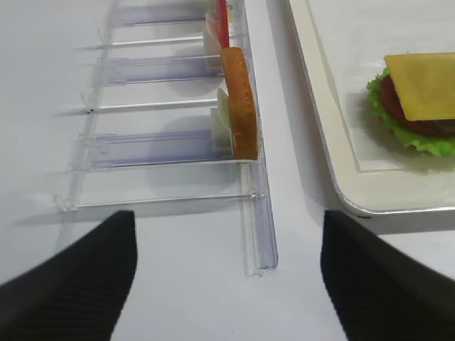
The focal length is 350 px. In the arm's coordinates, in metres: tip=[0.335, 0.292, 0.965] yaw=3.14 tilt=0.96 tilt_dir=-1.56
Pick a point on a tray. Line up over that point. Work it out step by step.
Tray: at (334, 171)
Where the gripper would land: (234, 315)
Offset right in the image ≈ 0.090 m
Offset up in the image ≈ 0.111 m
Image right, in the arm's axes = (cos(yaw), sin(yaw)) = (cos(3.14), sin(3.14)) = (-1.000, 0.002)
Image up, in the arm's axes = (-sin(yaw), cos(yaw)) = (-0.002, -1.000)
Move = offset right × image right + offset up × image up = 0.090 × (-1.000, 0.002) + 0.111 × (-0.002, -1.000) = (-0.090, -0.111) m
Target = tip + move = (0.335, 0.292) + (-0.090, -0.111) = (0.245, 0.181) m
Distance to move = √((-0.090)² + (-0.111)²) = 0.143 m
Already lined up (within 0.02 m)? 0.143 ≥ 0.02, so no
